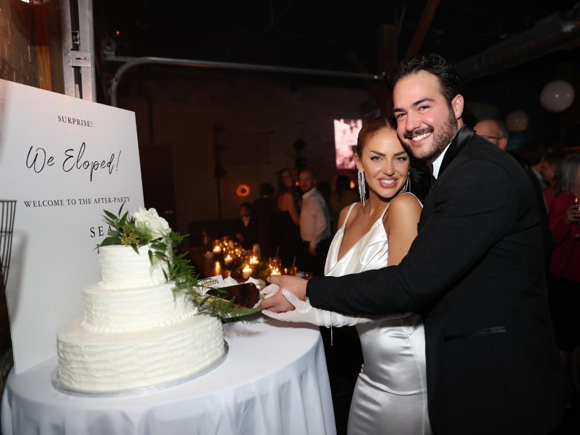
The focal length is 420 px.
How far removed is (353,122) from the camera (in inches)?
434

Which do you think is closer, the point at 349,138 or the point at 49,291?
the point at 49,291

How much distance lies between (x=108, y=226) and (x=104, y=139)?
0.39 m

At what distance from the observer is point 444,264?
129 cm

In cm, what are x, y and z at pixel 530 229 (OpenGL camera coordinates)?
(79, -4, -139)

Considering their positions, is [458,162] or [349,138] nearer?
[458,162]

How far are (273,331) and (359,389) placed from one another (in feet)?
1.64

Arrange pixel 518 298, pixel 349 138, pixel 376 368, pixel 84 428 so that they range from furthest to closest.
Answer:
pixel 349 138 > pixel 376 368 > pixel 518 298 > pixel 84 428

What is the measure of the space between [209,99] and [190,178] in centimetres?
184

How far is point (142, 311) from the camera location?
1.27m

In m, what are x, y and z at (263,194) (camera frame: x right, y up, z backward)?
(-0.42, 0.36, -6.78)

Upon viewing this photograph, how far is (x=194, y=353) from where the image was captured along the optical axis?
4.27 feet

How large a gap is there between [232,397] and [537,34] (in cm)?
627

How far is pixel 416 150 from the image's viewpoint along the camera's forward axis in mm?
1615

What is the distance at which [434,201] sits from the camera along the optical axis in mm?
1393

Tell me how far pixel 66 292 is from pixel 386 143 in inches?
56.2

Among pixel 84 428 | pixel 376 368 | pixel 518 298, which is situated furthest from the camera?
pixel 376 368

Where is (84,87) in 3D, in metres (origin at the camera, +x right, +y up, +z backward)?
(-1.03, 0.65, -2.12)

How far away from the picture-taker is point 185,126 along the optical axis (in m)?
9.14

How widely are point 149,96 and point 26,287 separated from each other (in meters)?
8.29

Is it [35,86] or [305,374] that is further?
[35,86]

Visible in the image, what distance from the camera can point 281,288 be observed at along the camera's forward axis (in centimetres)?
165

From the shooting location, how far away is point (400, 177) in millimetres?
1931
